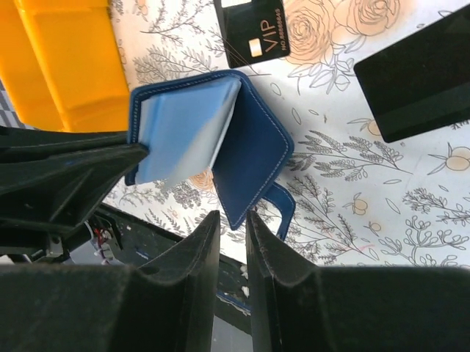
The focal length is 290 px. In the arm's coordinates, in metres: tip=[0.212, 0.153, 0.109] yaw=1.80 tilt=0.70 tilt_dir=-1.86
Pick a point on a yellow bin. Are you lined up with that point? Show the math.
Yellow bin: at (62, 77)
Spot straight below the gripper: (309, 151)
Error right in the picture: about -0.202 m
Error up in the picture: about 0.043 m
Picture right, in the arm's axes = (cos(yaw), sin(yaw)) = (cos(1.80), sin(1.80)) = (-0.227, 0.974)
Picture up, in the arm's axes = (-sin(yaw), cos(yaw)) = (-0.974, -0.227)
Move = error right * picture right + error up * picture up = -0.202 * (-0.227, 0.974) + 0.043 * (-0.974, -0.227) = (0.004, -0.207) m
Goal = tip + move = (0.212, 0.153) + (0.004, -0.207) = (0.216, -0.054) m
Length of the move = sqrt(0.004^2 + (-0.207)^2) = 0.207 m
Lined up (within 0.02 m)? 0.207 >= 0.02, so no
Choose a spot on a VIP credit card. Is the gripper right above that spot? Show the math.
VIP credit card: at (253, 26)
Spot straight below the gripper: (309, 151)
Error right in the picture: about -0.052 m
Error up in the picture: about 0.083 m
Picture right, in the arm's axes = (cos(yaw), sin(yaw)) = (cos(1.80), sin(1.80)) = (-0.227, 0.974)
Picture up, in the arm's axes = (-sin(yaw), cos(yaw)) = (-0.974, -0.227)
Move = error right * picture right + error up * picture up = -0.052 * (-0.227, 0.974) + 0.083 * (-0.974, -0.227) = (-0.069, -0.069) m
Goal = tip + move = (0.212, 0.153) + (-0.069, -0.069) = (0.143, 0.084) m
Length of the move = sqrt((-0.069)^2 + (-0.069)^2) = 0.098 m
Lined up (within 0.02 m)? 0.098 >= 0.02, so no
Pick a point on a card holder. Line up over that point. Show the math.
Card holder: at (257, 148)
Spot straight below the gripper: (309, 151)
Error right in the picture: about -0.023 m
Error up in the picture: about 0.010 m
Picture right, in the arm's axes = (cos(yaw), sin(yaw)) = (cos(1.80), sin(1.80)) = (-0.227, 0.974)
Picture up, in the arm's axes = (-sin(yaw), cos(yaw)) = (-0.974, -0.227)
Move = error right * picture right + error up * picture up = -0.023 * (-0.227, 0.974) + 0.010 * (-0.974, -0.227) = (-0.005, -0.025) m
Goal = tip + move = (0.212, 0.153) + (-0.005, -0.025) = (0.207, 0.128) m
Length of the move = sqrt((-0.005)^2 + (-0.025)^2) = 0.025 m
Lined up before moving (within 0.02 m)? 0.025 >= 0.02, so no
